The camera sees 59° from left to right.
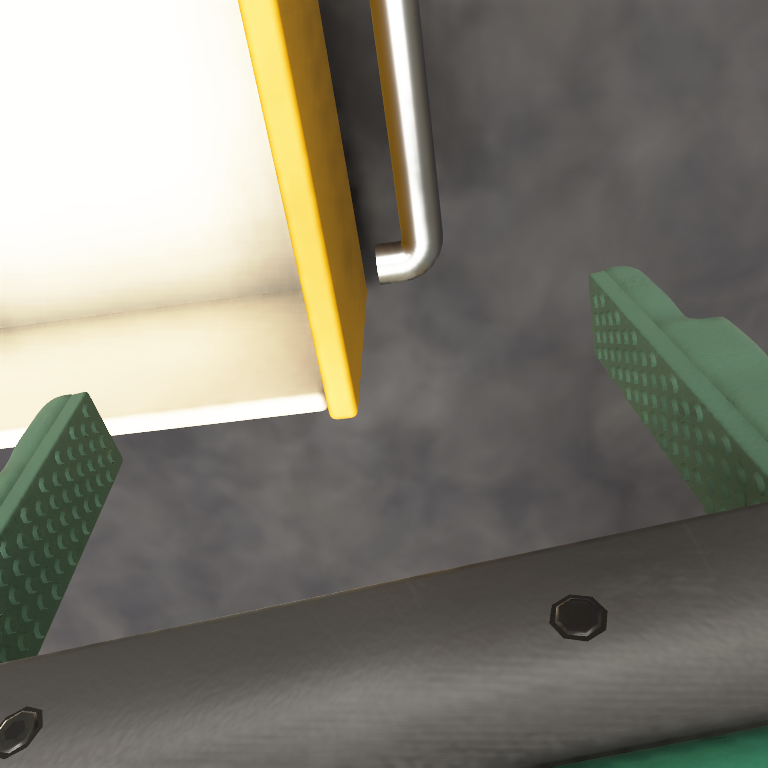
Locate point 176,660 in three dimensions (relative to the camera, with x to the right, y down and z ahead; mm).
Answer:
(-19, 26, 64)

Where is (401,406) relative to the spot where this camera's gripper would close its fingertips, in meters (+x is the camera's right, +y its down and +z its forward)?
(0.016, 0.012, 0.138)

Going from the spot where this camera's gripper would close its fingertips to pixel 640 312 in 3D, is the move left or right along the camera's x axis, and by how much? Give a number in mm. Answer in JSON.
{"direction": "right", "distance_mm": 56}

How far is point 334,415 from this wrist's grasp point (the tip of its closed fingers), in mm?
35

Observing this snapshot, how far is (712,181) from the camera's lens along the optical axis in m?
0.241

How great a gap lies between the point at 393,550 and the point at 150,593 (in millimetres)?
128

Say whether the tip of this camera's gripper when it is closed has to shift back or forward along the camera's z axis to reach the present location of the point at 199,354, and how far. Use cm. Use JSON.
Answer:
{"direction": "forward", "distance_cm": 6.4}

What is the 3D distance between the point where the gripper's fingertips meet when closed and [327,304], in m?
0.024

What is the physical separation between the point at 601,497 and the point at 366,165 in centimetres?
18.3

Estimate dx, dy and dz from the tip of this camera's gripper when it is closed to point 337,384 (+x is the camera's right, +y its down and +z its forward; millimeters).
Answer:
(-3, 3, 28)

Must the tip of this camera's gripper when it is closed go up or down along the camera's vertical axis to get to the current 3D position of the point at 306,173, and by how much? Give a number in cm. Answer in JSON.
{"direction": "up", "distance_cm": 4.4}

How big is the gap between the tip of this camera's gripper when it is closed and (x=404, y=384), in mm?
134

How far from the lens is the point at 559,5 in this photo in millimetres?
214

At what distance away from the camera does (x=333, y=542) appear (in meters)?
0.331

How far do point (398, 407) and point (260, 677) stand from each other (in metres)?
0.232

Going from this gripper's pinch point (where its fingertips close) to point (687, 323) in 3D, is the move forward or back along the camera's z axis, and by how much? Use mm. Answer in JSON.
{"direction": "back", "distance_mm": 36}

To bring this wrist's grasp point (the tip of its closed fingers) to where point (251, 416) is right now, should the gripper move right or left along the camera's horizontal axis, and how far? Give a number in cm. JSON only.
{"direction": "left", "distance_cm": 2.7}

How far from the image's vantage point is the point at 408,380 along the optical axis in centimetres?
28.4

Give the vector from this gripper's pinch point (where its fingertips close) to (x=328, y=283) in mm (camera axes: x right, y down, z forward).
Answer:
(-4, -22, 14)

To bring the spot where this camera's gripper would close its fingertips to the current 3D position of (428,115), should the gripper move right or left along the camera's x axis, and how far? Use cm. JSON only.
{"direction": "right", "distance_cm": 2.1}
